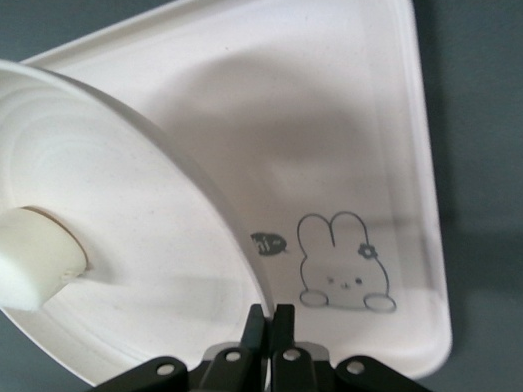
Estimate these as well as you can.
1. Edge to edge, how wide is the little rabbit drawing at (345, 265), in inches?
2 in
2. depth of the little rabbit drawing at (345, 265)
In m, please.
0.22 m
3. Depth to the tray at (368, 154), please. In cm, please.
19 cm
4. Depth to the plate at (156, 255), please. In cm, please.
18 cm
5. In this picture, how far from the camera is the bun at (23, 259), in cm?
17 cm
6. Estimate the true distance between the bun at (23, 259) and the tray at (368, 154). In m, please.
0.17 m
